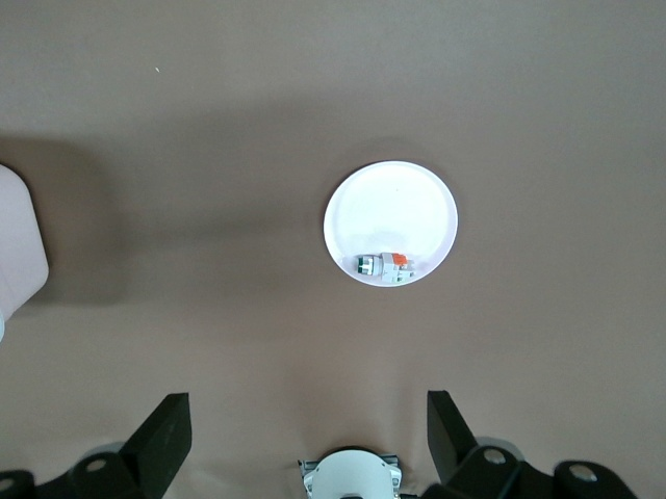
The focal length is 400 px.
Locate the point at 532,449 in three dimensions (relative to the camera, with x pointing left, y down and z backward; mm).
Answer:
(-376, 379, -761)

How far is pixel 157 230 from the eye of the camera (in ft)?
1.891

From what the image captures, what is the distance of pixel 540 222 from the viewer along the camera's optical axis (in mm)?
574

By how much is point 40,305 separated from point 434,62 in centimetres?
67.8

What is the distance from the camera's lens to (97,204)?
560 mm

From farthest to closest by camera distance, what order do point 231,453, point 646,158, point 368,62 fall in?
point 231,453 > point 646,158 > point 368,62

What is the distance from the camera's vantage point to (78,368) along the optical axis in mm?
676

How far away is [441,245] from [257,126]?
302 mm

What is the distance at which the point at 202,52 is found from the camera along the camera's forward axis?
19.05 inches

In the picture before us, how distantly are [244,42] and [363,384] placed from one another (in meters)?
0.548

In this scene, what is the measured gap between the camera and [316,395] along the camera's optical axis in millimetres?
700

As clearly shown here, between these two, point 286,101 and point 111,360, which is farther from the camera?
point 111,360

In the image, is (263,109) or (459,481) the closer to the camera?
(459,481)

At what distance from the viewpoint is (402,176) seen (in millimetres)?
540

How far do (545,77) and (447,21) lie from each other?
142 mm

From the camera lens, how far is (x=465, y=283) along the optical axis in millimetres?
613

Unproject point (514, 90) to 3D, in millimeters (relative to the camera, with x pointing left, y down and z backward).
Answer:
(-225, -202, -502)

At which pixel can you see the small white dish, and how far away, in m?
(390,221), 0.568 m
